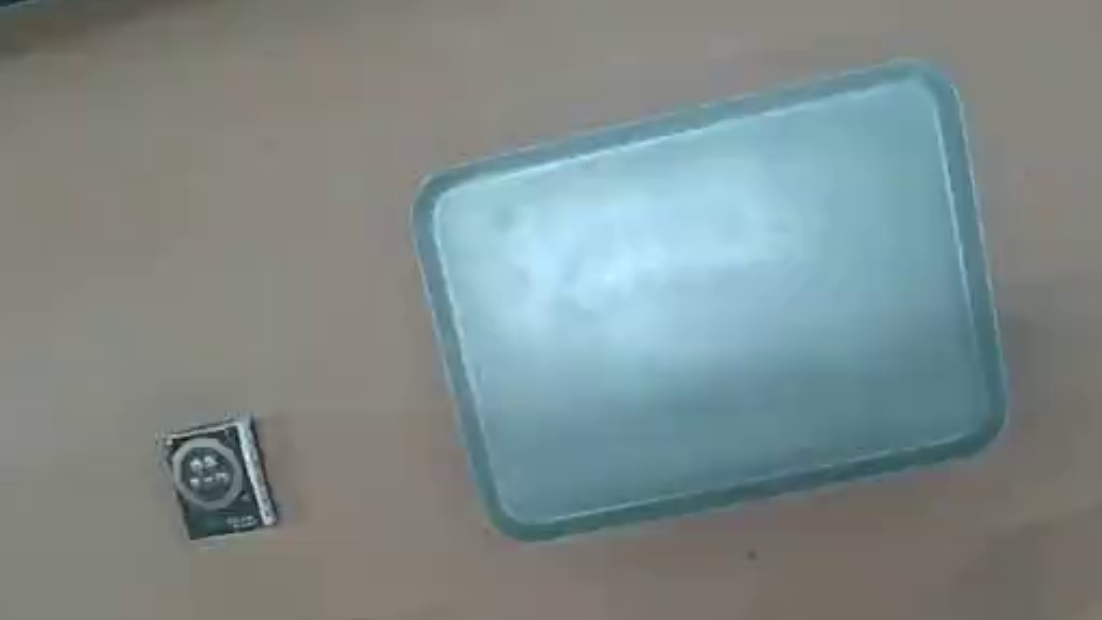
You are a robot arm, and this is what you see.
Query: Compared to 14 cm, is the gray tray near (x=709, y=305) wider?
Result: Yep.
